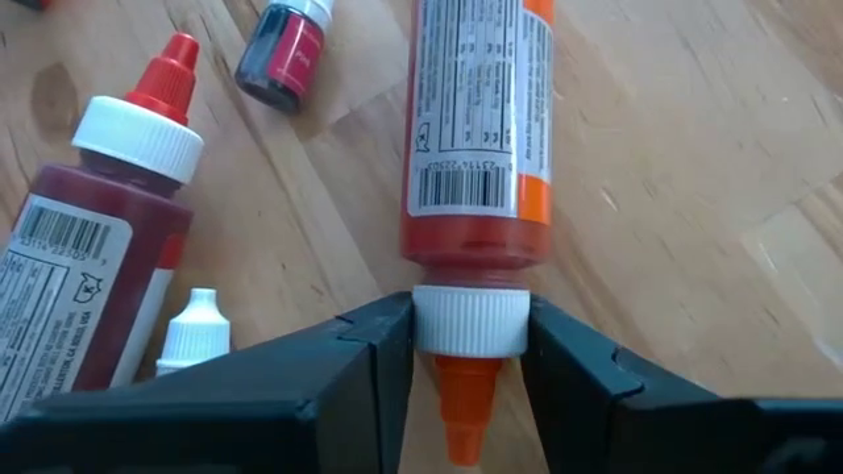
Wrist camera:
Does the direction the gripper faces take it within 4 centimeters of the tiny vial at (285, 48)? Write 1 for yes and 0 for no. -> 0
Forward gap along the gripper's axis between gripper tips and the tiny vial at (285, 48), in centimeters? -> approx. 3.4 centimeters
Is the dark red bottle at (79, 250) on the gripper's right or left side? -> left
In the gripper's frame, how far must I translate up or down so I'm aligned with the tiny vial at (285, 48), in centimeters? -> up 6.3 centimeters
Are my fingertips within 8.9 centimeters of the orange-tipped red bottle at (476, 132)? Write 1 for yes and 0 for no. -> 1
